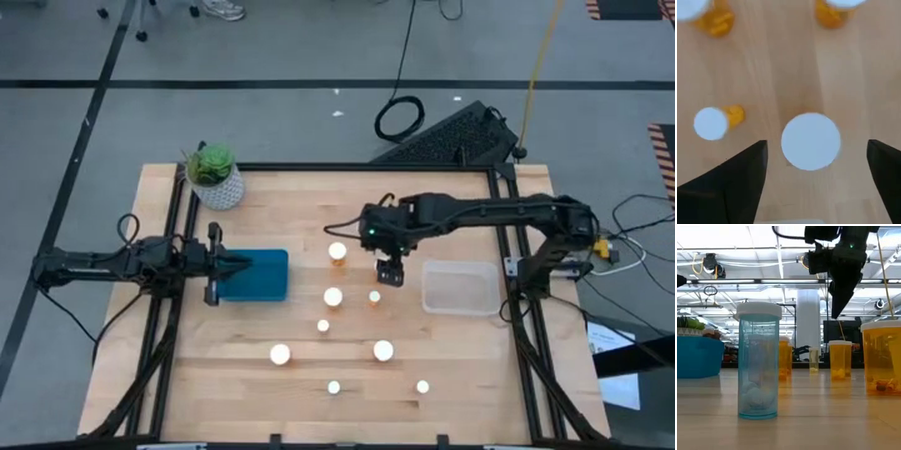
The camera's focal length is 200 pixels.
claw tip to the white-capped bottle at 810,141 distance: 41mm
